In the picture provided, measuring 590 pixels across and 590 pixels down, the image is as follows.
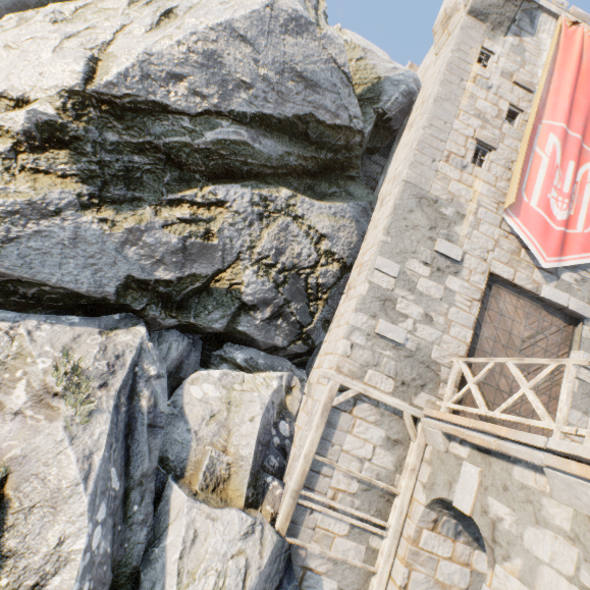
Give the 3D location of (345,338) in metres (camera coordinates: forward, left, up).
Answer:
(7.44, -1.17, -1.00)

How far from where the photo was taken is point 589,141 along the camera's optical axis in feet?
32.4

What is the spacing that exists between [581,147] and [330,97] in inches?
302

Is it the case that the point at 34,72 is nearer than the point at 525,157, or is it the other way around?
the point at 34,72

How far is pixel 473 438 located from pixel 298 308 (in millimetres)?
4978

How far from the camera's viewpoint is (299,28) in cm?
941

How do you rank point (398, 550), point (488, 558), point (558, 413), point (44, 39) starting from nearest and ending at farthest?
point (558, 413) → point (488, 558) → point (398, 550) → point (44, 39)

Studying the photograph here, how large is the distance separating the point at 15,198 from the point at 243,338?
5.36 meters

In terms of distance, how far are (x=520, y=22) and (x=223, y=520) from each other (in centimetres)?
1604

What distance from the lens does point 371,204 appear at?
1038 centimetres

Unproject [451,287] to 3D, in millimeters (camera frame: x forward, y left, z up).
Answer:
(8162, -3959, 180)

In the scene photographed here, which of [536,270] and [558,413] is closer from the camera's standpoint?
[558,413]

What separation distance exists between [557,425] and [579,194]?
8369 mm

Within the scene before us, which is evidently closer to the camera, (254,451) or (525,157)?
(254,451)

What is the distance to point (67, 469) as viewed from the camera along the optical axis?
4.67 metres

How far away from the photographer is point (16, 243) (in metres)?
6.04

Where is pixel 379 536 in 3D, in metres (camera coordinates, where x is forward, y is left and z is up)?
(6.73, -1.76, -5.00)

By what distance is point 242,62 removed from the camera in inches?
328

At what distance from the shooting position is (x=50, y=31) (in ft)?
27.2

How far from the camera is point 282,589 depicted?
19.9ft

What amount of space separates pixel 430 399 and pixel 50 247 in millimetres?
8565

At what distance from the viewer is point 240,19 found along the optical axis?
8.40 metres

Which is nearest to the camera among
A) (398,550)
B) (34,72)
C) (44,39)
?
(398,550)
